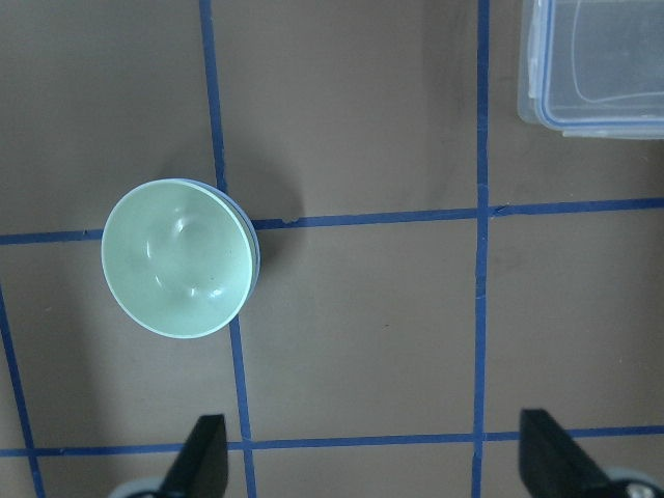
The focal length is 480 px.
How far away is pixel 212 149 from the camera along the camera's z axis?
17.76 inches

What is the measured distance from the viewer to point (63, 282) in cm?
48.4

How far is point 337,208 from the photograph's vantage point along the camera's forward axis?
18.07 inches

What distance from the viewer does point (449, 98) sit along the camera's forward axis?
43.4cm

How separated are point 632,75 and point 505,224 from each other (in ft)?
0.52

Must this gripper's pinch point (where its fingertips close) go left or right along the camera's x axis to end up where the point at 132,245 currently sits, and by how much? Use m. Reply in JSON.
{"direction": "left", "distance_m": 0.194}

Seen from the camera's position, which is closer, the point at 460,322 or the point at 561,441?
the point at 561,441

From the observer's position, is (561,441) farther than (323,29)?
No

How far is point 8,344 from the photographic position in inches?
19.69

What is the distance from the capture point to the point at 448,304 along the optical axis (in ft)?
1.56

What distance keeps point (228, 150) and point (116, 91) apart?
0.11 m

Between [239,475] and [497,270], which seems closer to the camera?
[497,270]

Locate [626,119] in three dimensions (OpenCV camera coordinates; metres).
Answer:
(0.219, -0.097, 0.361)

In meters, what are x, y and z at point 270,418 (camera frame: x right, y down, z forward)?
(-0.068, 0.179, 0.510)

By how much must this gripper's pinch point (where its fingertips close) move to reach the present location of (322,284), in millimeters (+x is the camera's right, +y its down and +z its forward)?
(-24, -22, 316)

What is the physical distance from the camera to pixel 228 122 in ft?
1.46

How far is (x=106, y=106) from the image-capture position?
444mm

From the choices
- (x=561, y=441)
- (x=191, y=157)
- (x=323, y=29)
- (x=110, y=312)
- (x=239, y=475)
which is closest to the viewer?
(x=561, y=441)

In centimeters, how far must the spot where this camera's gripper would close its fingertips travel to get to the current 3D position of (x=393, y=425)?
37.4

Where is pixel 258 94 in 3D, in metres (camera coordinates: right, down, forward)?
(-0.068, -0.140, 0.438)

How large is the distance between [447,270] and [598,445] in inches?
9.95

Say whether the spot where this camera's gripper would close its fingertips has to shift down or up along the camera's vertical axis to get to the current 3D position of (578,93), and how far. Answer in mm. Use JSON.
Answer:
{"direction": "up", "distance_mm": 173}

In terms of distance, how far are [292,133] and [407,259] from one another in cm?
16.2

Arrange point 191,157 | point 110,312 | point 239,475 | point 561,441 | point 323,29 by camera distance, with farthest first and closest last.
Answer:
point 239,475, point 110,312, point 191,157, point 323,29, point 561,441

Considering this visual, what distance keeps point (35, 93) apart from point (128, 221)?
0.15 m

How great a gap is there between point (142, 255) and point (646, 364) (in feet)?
1.66

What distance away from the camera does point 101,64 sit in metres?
0.44
